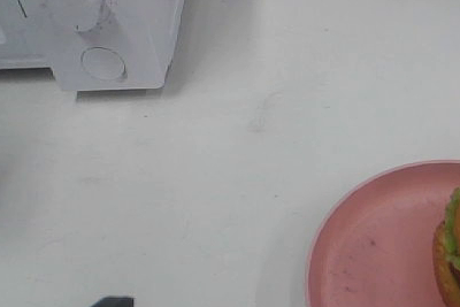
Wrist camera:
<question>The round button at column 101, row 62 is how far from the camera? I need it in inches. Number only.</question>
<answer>19.4</answer>
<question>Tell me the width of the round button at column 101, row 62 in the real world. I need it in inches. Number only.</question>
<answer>1.4</answer>
